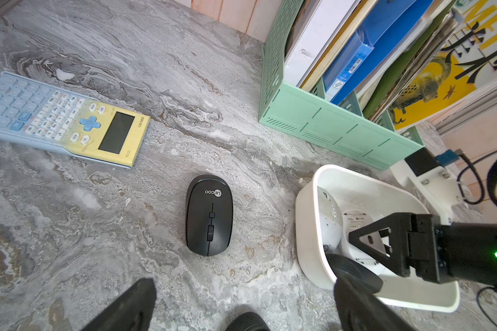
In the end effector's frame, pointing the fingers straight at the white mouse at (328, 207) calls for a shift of 12.1 centimetres to the right and 7.6 centimetres down.
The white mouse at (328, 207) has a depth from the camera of 27.7 centimetres.
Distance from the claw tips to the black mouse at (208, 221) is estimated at 13.4 centimetres.
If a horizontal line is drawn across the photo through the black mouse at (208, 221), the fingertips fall below it.
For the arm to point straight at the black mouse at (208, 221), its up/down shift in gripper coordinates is 5.8 centimetres down.
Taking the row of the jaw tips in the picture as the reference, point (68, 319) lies below it.
